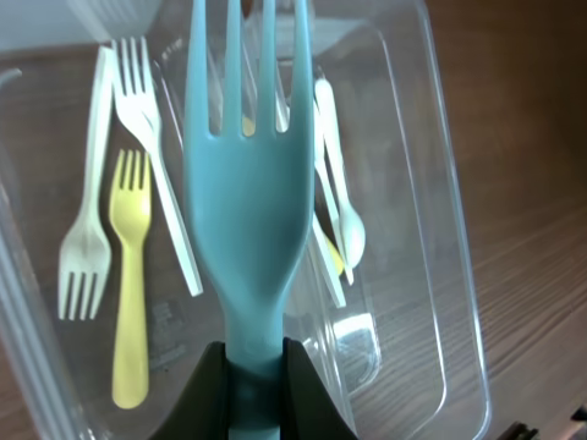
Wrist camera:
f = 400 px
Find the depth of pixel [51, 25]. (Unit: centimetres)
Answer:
22 cm.
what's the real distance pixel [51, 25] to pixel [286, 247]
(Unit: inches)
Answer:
9 in.
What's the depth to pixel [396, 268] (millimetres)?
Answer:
394 mm.
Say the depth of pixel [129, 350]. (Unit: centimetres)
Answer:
25 cm.
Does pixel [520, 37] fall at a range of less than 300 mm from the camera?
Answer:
Nope.
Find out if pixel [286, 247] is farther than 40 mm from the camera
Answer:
Yep.
